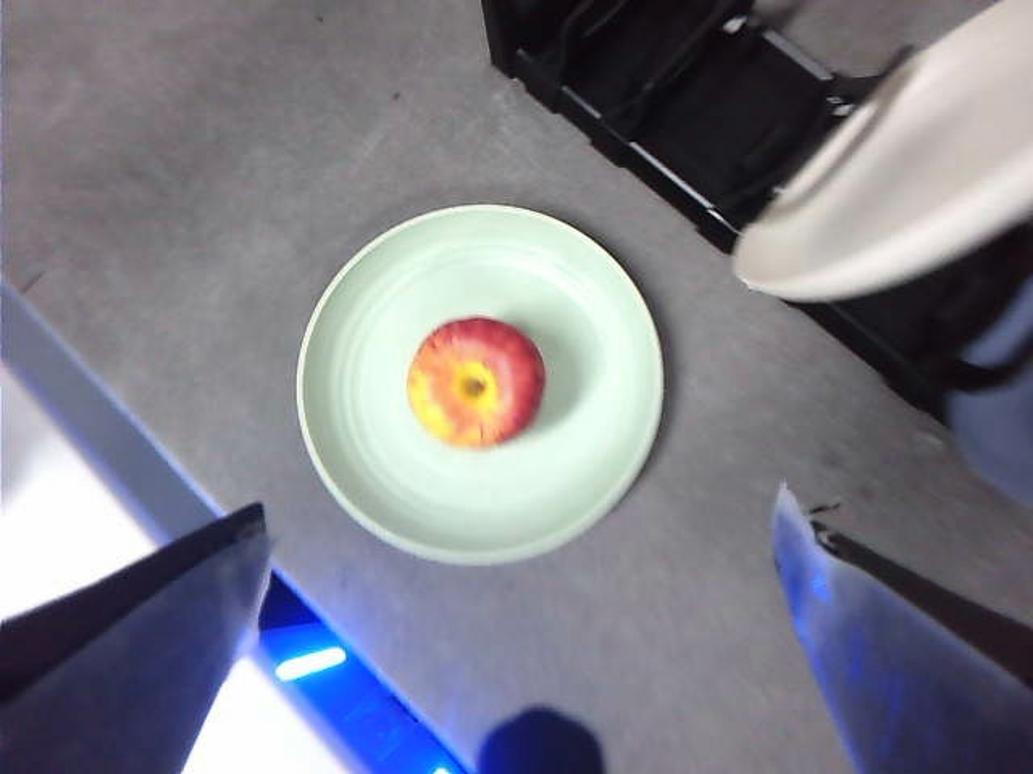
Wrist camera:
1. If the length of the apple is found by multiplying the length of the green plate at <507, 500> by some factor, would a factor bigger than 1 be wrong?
yes
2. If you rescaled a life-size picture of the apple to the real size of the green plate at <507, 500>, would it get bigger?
yes
